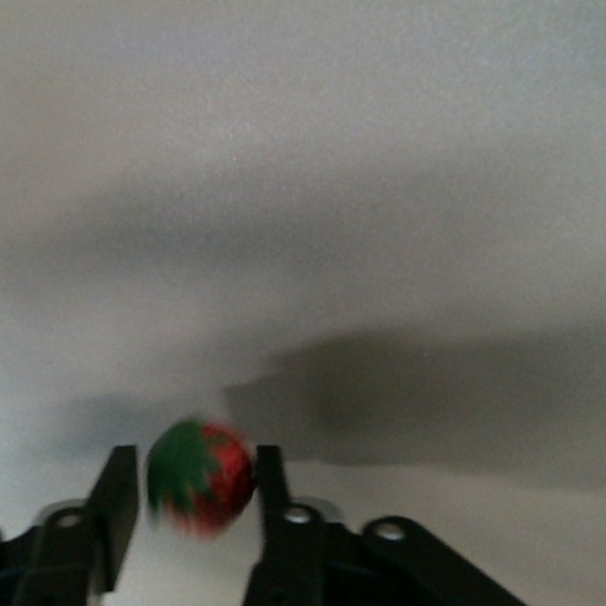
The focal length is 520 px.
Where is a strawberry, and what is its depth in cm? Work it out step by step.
Location: (200, 477)
Edge pixels: (178, 522), (222, 425)
Size in pixels = √((222 - 178)² + (522 - 425)²) = 107 px
Physical size ≈ 2.8 cm
Distance = focal length · physical size / size in pixels = 520 · 2.8 / 107 = 13.6 cm
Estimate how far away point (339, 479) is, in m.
0.174
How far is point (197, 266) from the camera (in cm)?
16.8
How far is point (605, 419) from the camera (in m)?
0.134
